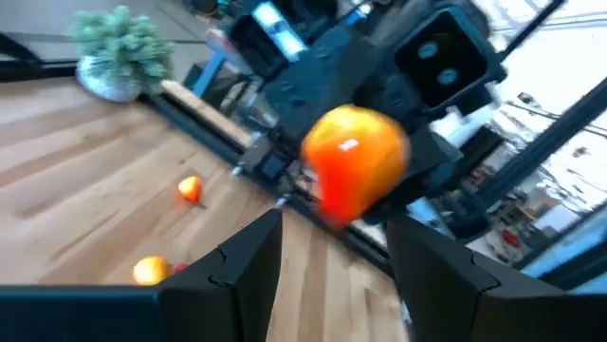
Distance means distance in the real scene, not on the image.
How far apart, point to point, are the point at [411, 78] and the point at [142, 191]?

378 mm.

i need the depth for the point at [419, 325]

81 mm.

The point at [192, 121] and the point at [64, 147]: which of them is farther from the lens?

The point at [192, 121].

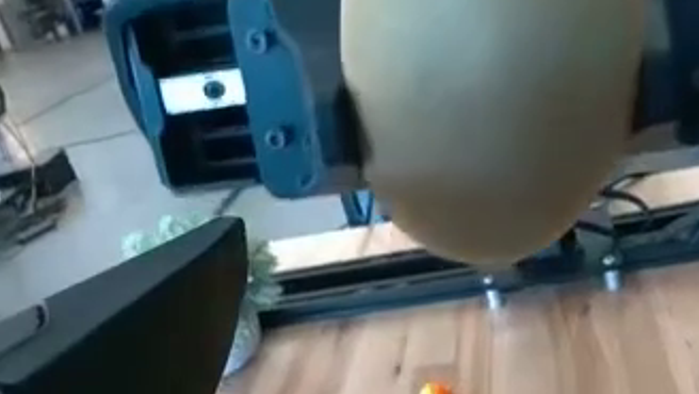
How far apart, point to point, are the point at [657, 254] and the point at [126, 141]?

4992 mm.

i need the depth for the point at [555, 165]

111 mm.

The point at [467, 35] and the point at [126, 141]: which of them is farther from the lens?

The point at [126, 141].

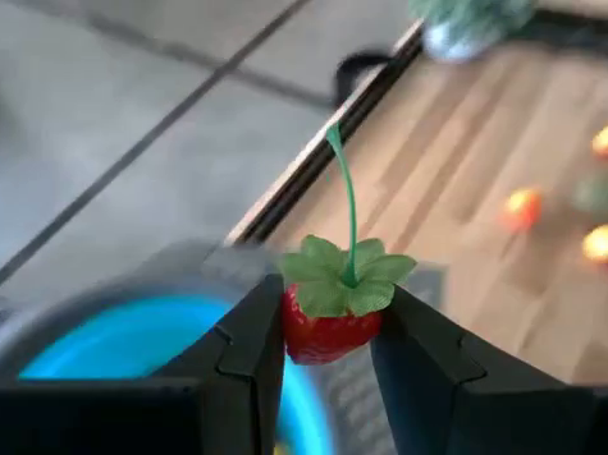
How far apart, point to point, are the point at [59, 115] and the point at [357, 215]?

2232 mm.

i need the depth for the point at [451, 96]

569 mm.

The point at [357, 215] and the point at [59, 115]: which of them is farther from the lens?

The point at [59, 115].

